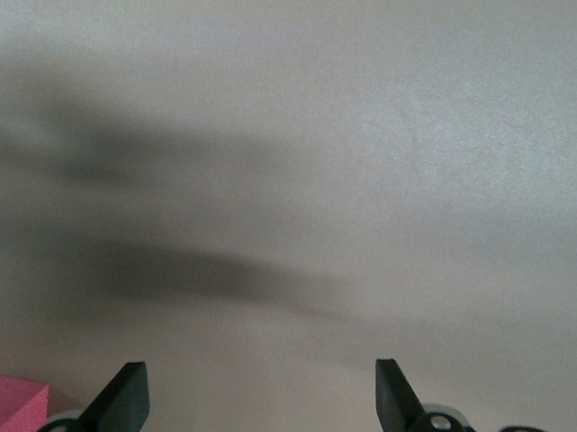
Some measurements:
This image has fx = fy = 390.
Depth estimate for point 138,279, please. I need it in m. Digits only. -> 0.257
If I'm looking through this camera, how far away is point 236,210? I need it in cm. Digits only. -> 24.5
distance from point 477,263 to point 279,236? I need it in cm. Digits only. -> 12.6
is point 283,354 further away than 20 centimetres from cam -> Yes
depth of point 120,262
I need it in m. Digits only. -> 0.255
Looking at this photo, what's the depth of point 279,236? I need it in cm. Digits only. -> 24.7
